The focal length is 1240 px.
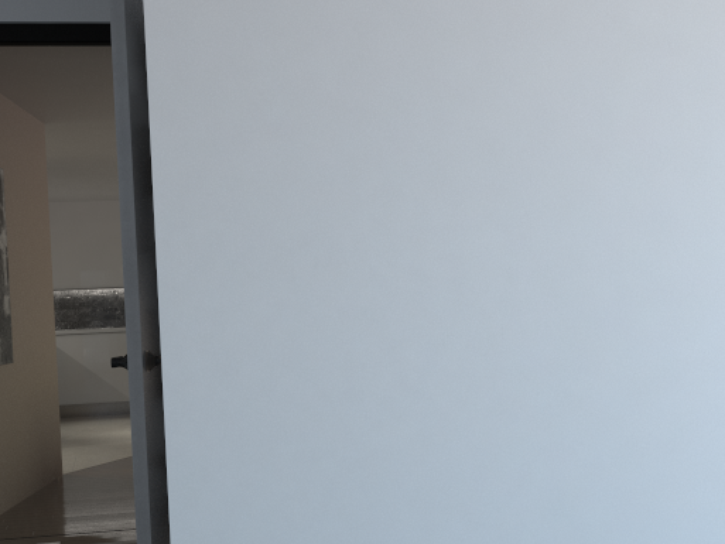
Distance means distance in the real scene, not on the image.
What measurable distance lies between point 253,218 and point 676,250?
3.17ft

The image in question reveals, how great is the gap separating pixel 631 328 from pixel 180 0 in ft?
4.13

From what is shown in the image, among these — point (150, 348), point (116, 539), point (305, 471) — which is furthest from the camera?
point (116, 539)

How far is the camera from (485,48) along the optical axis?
112 inches

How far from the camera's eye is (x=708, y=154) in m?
2.86

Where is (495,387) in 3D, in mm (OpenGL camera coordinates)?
(303, -265, -2825)

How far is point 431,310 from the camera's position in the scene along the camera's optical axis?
282 cm

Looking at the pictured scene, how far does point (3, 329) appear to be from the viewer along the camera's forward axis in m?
7.29

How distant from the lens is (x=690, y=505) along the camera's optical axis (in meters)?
2.83

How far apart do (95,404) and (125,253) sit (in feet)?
37.0

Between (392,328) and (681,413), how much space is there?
696 millimetres

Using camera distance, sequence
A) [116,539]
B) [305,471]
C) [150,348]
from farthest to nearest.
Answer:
[116,539] → [150,348] → [305,471]

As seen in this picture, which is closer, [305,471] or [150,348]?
[305,471]

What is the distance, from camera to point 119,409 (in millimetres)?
14329

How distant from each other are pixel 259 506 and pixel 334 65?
39.8 inches

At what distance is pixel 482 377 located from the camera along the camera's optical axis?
282 centimetres

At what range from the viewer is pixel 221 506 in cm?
279

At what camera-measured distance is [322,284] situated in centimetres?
281

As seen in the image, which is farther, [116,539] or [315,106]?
[116,539]

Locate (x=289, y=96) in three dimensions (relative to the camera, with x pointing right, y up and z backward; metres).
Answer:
(-0.16, 0.39, -2.83)

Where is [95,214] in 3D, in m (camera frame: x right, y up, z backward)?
(-3.13, 0.67, -14.67)

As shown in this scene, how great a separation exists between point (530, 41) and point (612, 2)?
0.69 feet
